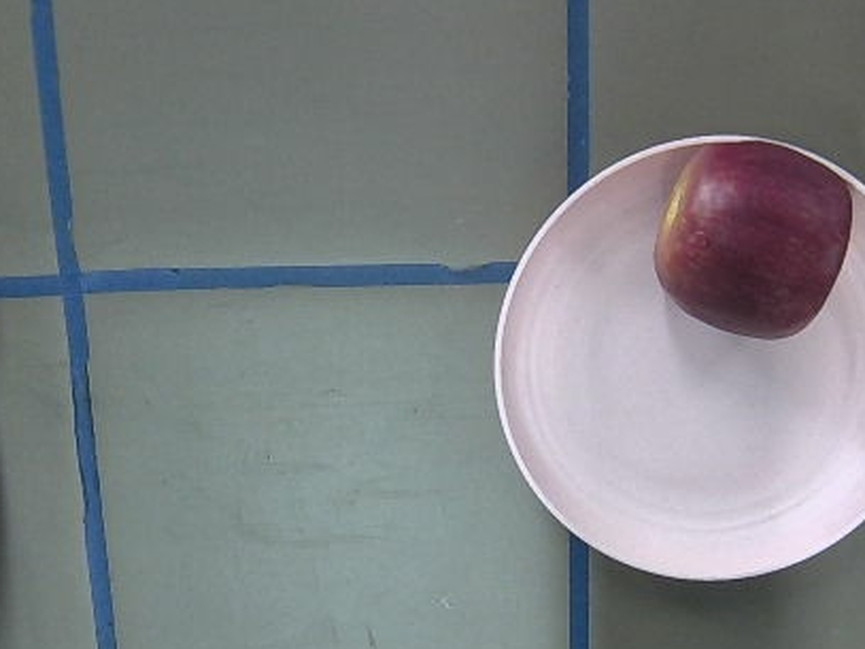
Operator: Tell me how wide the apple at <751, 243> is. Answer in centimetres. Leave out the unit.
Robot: 7.0
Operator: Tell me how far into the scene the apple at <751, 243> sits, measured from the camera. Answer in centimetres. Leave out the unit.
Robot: 37.9
